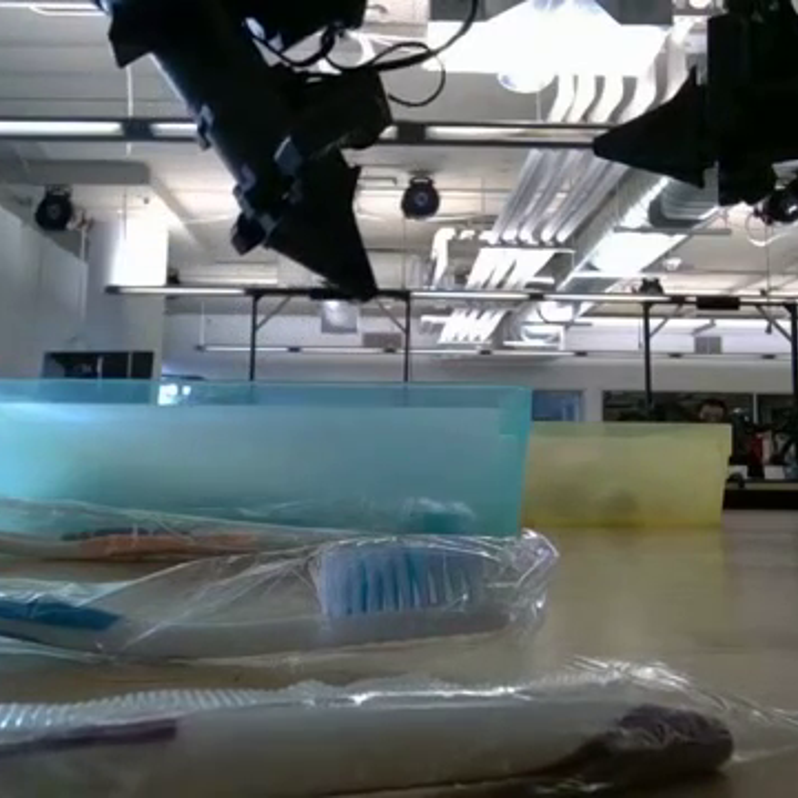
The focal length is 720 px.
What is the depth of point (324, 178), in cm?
42.4
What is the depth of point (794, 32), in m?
0.44
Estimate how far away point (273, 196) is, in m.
0.45
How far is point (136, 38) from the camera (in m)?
0.43
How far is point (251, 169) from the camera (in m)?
0.42
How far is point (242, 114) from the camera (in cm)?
42.1
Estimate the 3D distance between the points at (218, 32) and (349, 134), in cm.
11.9
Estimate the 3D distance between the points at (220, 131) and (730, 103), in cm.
28.5
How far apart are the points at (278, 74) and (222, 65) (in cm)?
3.3
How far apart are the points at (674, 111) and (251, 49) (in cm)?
27.3
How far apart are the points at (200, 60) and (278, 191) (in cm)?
8.4
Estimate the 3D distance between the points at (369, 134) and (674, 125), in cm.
21.4
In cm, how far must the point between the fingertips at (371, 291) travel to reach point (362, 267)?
1.8
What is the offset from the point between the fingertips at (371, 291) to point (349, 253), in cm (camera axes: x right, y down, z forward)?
-1.4, -2.1, -1.6
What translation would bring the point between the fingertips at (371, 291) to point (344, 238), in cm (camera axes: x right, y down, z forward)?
-1.6, -3.0, -1.8
